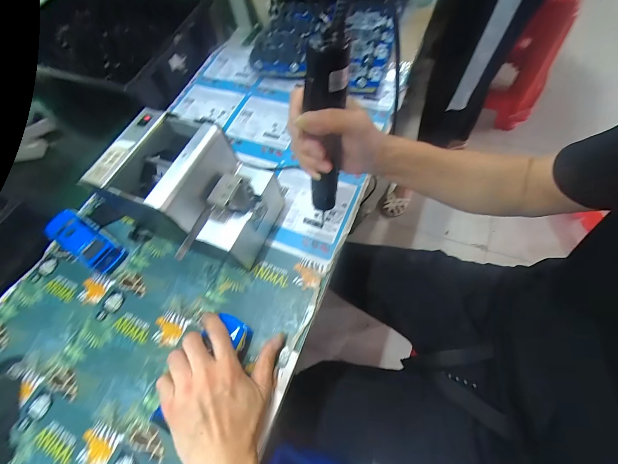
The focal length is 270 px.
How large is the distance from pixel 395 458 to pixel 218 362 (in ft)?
1.131

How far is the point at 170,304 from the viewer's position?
15.15 inches

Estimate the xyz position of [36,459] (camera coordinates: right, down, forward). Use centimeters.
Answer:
(-31.8, 26.5, 31.7)

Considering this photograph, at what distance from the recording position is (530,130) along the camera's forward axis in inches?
53.37

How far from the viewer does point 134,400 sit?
33.4 cm

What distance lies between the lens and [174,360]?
0.292 m

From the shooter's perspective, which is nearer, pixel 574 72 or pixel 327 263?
pixel 327 263

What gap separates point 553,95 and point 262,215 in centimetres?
153.4

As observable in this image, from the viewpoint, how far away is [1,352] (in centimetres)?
37.9

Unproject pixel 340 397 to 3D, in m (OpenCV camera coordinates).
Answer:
(0.055, 0.289, 0.475)

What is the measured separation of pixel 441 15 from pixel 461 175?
0.553 m

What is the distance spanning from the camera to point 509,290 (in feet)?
1.350

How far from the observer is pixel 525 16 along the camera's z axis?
26.19 inches

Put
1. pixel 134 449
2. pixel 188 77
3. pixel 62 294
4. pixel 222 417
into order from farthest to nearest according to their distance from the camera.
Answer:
pixel 188 77, pixel 62 294, pixel 134 449, pixel 222 417

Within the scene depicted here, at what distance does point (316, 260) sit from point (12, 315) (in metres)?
0.459

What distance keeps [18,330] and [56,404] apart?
5.33 inches

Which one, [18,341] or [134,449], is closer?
[134,449]

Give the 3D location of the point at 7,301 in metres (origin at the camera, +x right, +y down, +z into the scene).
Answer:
(-0.463, 0.106, 0.417)

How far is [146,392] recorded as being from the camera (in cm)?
33.8

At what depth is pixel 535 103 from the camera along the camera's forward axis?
121.2cm

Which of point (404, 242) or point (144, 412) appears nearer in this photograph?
point (144, 412)

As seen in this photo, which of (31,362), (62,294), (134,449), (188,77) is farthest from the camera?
(188,77)

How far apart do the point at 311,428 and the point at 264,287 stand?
276mm
